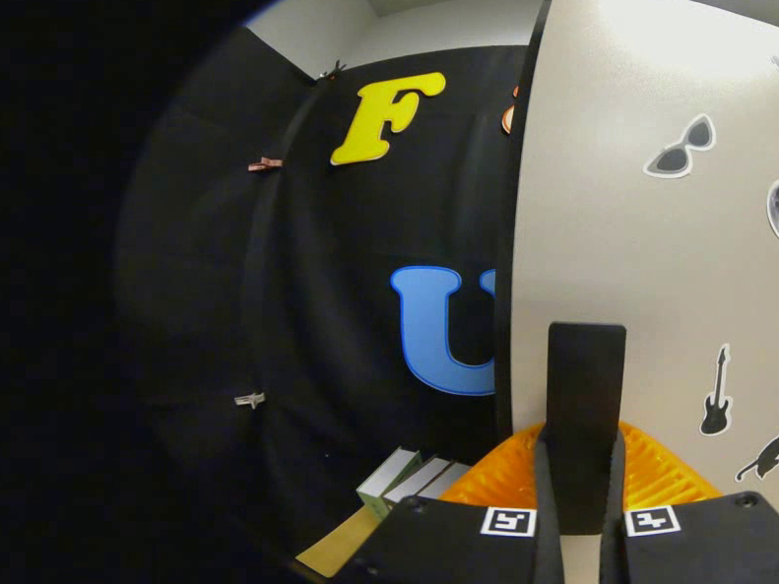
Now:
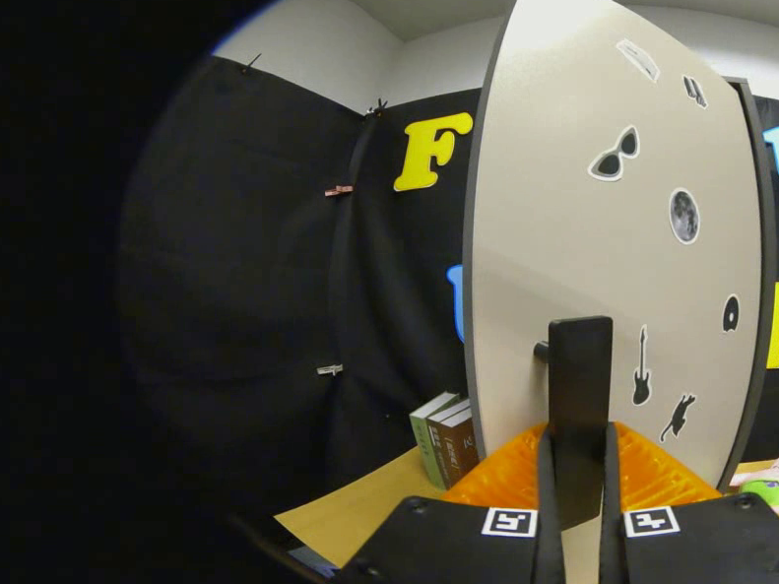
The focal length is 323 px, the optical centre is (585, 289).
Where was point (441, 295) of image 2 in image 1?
[381, 304]
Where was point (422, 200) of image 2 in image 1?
[367, 178]
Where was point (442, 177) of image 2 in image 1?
[396, 147]
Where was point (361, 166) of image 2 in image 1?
[298, 136]
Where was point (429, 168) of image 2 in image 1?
[380, 136]
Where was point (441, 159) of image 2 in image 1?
[397, 124]
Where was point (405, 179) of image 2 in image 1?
[346, 150]
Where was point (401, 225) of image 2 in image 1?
[334, 209]
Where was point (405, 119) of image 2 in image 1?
[362, 81]
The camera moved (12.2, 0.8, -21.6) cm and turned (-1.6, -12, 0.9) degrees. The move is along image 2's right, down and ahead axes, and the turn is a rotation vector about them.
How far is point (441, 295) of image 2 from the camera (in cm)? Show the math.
Match in image 1: (381, 304)
Lens distortion: too large to triangulate
Estimated depth ≈ 87.6 cm
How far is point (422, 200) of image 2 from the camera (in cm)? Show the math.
Match in image 1: (367, 178)
Lens distortion: too large to triangulate
Estimated depth ≈ 85.5 cm
